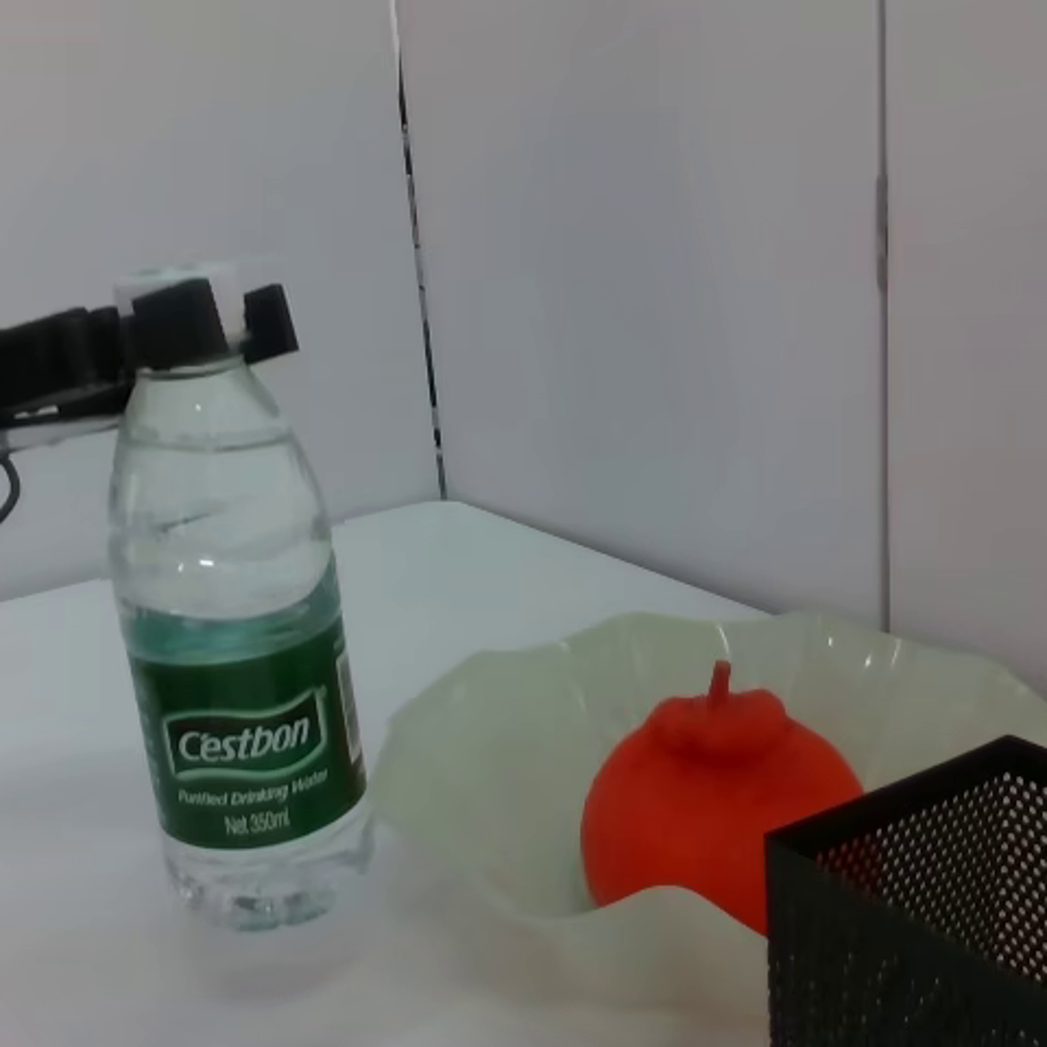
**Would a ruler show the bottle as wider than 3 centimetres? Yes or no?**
yes

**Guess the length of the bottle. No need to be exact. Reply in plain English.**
around 19 centimetres

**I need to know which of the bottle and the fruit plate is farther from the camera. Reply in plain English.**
The fruit plate is more distant.

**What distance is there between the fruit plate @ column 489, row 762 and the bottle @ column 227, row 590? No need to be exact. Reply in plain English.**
Roughly 15 centimetres in a straight line.

